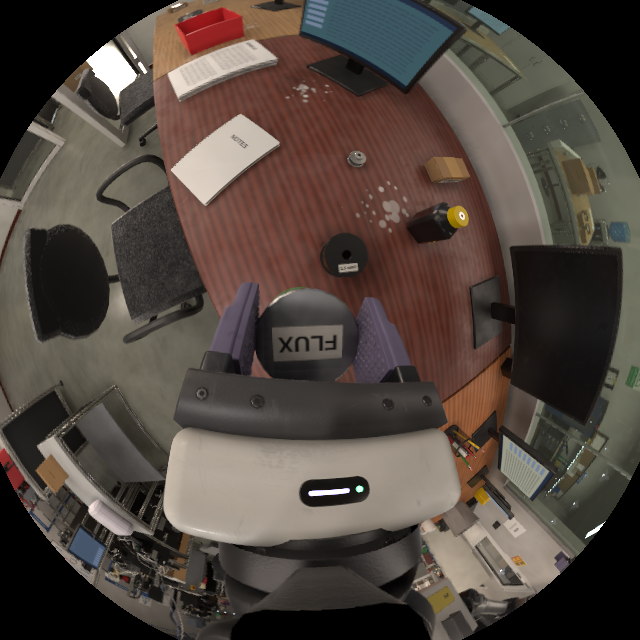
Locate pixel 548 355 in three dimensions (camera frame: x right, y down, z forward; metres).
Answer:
(0.547, 0.085, 0.284)

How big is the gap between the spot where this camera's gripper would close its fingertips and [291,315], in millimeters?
19

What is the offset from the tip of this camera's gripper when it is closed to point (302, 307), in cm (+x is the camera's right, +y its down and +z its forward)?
(-0.2, -0.3, -1.6)

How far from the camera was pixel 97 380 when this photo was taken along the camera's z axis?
999mm

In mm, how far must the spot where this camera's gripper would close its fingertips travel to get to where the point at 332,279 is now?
305

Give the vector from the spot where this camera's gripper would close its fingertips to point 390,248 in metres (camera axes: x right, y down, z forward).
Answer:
(0.163, -0.154, 0.299)

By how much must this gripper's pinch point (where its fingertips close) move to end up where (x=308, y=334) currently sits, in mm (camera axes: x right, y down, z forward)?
(1, 12, -13)

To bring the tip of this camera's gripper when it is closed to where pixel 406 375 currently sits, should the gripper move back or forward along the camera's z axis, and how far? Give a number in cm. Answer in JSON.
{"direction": "back", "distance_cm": 4.8}

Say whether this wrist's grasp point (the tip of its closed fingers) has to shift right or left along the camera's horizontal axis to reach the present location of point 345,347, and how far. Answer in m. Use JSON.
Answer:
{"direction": "right", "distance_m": 0.022}

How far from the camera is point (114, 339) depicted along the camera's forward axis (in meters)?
0.990

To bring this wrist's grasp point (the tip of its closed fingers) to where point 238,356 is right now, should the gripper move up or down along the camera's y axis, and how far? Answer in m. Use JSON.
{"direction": "down", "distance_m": 0.018}

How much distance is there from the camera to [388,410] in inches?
2.53

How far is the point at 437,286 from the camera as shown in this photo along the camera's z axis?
46.8 centimetres

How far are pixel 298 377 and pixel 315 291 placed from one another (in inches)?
2.03

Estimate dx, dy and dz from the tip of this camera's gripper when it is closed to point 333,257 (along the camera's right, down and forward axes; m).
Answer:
(0.031, -0.108, 0.236)

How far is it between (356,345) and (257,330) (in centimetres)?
5.8

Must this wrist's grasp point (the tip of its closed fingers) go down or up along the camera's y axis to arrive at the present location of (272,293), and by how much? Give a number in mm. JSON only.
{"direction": "up", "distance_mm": 49}

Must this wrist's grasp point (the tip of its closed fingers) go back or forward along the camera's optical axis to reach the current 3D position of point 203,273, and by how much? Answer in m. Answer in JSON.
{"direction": "forward", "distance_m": 0.248}

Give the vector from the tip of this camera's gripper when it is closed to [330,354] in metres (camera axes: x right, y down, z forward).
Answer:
(0.013, 0.024, -0.009)

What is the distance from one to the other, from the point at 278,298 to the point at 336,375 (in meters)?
0.058
